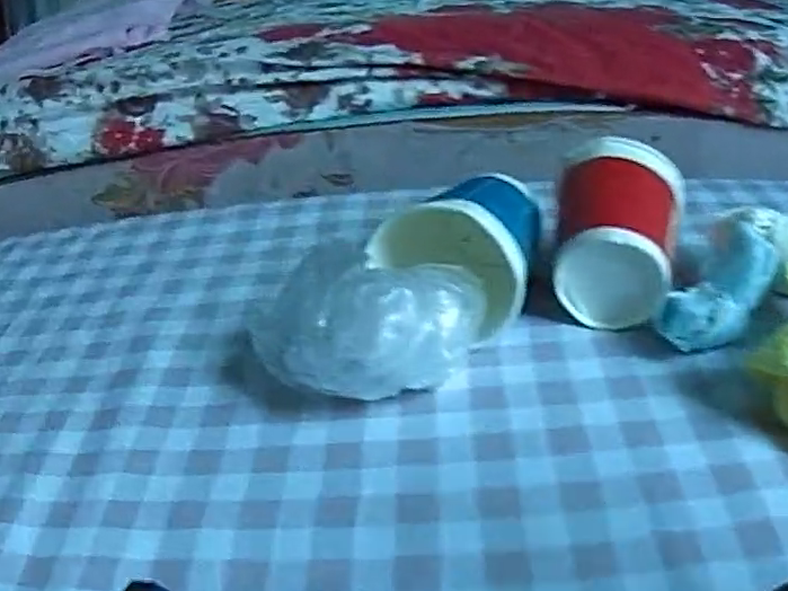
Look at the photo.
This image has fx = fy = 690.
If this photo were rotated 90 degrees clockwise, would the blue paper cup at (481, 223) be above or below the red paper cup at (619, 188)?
above

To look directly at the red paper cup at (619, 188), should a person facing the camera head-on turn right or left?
left

